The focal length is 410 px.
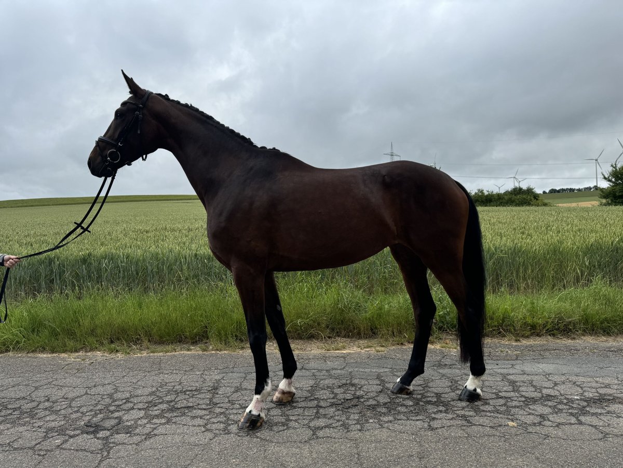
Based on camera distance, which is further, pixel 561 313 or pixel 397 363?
pixel 561 313

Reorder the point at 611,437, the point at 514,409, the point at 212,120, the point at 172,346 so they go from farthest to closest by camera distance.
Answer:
the point at 172,346, the point at 212,120, the point at 514,409, the point at 611,437

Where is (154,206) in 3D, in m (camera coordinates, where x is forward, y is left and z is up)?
(51.28, 19.75, 3.43)

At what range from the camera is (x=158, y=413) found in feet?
10.4

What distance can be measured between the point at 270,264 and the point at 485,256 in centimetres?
540

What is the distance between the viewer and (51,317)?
534cm

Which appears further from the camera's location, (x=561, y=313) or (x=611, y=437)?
(x=561, y=313)

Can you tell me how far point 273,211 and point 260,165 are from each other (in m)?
0.46

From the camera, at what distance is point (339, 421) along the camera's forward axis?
2.99 m

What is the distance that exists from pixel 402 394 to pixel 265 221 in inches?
73.8

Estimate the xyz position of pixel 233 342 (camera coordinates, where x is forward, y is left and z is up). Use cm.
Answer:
(481, 92, -128)

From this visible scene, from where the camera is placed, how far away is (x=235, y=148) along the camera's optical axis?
356 centimetres

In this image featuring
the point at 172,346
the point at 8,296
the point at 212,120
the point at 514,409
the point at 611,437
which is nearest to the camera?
the point at 611,437

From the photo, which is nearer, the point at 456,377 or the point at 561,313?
the point at 456,377

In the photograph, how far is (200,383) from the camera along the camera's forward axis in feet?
12.3

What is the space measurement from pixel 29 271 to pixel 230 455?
6.69 meters

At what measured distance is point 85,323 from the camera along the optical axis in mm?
5152

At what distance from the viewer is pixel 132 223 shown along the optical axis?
23.8m

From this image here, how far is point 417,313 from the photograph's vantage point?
12.6ft

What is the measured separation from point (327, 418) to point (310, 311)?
7.33 ft

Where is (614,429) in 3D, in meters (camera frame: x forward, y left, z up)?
(2.73, -2.03, -1.31)

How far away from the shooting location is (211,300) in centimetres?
569

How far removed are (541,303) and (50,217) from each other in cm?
3813
